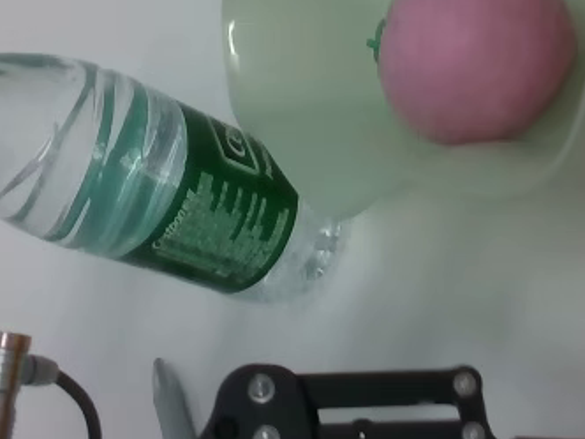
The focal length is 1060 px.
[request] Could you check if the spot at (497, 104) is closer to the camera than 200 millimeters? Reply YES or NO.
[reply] NO
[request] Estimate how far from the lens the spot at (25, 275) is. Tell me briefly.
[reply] Along the camera's viewing axis, the spot at (25, 275) is 563 millimeters out.
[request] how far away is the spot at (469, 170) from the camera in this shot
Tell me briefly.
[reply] In camera coordinates, the spot at (469, 170) has a depth of 308 millimeters.
